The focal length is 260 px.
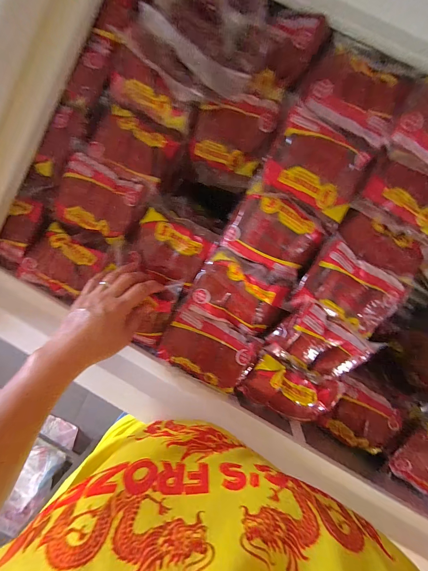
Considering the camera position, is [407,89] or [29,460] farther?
[29,460]

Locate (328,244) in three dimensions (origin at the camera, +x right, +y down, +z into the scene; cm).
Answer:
(14.9, -5.4, 33.6)

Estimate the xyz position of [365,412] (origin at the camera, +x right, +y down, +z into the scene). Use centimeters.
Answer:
(24.8, 20.7, 42.0)

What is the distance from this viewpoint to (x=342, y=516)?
0.634 feet

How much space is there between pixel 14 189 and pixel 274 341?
434 mm

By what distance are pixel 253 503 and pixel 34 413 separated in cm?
23.8

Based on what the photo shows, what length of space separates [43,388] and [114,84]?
0.41 metres

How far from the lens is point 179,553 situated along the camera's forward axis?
0.15 meters

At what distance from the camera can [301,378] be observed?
359 mm

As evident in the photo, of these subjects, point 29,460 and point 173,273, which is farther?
point 29,460

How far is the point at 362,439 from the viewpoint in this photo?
1.392 feet

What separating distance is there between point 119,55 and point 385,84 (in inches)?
14.19

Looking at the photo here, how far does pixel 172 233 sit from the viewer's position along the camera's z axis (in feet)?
1.24

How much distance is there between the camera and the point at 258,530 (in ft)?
0.54

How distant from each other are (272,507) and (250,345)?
7.65 inches

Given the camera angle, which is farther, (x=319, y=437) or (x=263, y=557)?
(x=319, y=437)

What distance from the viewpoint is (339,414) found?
43.1 centimetres

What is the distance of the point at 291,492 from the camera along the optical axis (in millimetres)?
196

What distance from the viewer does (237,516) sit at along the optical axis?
0.569 ft

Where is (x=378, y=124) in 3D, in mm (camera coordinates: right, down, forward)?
(208, -204, 326)

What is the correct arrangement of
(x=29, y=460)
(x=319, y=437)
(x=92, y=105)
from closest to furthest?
1. (x=92, y=105)
2. (x=319, y=437)
3. (x=29, y=460)

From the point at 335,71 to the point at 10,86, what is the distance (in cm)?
41.3

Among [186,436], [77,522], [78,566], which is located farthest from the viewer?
[186,436]
